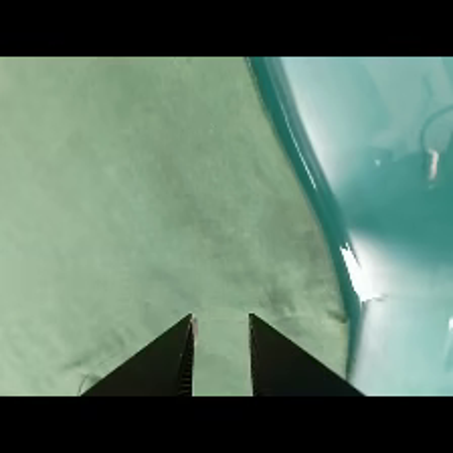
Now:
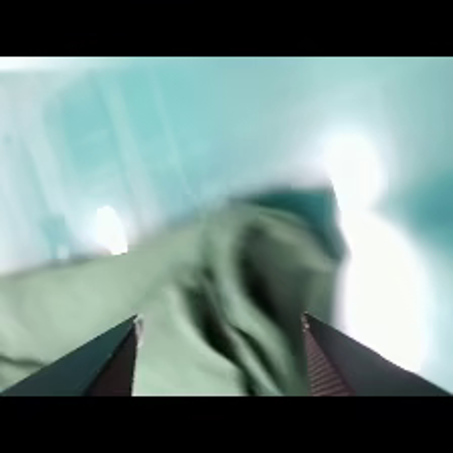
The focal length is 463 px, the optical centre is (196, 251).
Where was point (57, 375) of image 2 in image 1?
on the gripper
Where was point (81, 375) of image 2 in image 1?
on the gripper
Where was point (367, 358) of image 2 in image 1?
on the gripper
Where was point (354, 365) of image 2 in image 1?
on the gripper
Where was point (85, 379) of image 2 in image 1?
on the gripper
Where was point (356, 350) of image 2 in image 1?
on the gripper
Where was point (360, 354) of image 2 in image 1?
on the gripper
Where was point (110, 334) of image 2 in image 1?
on the gripper
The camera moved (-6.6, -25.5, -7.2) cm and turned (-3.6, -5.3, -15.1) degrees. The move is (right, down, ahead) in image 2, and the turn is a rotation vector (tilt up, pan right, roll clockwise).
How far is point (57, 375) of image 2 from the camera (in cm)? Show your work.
In image 1: it moves with the camera, so can't triangulate
Depth by eye ≈ 11.7 cm
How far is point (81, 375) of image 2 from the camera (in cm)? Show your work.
In image 1: it moves with the camera, so can't triangulate
Depth by eye ≈ 11.7 cm
